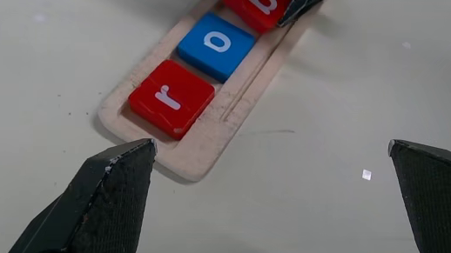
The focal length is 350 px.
- How wide does the red block at (x=173, y=96) measure?
Options: 56 mm | 9 mm | 31 mm | 17 mm
- 31 mm
- width of the blue block at (x=216, y=46)?
Options: 18 mm | 6 mm | 31 mm | 10 mm
- 31 mm
